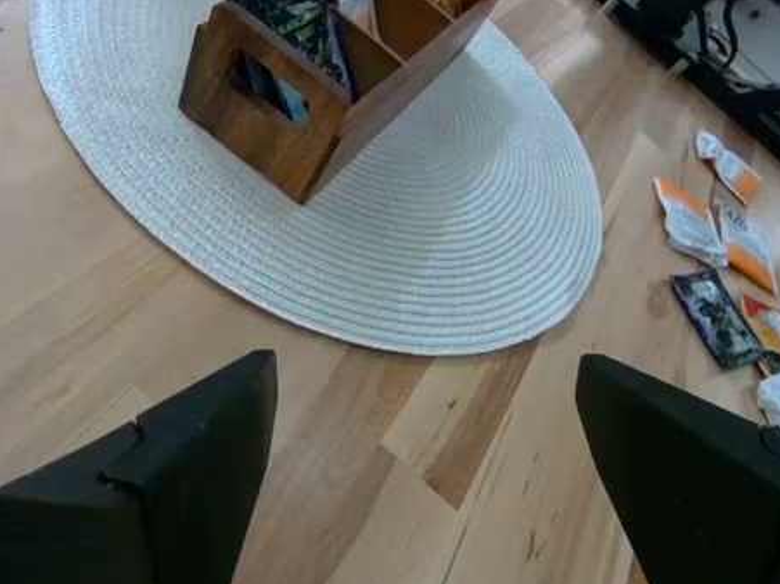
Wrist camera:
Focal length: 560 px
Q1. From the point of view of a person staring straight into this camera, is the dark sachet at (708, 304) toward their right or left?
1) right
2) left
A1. 2

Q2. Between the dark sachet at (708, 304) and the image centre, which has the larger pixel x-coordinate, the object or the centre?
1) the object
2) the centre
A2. 1

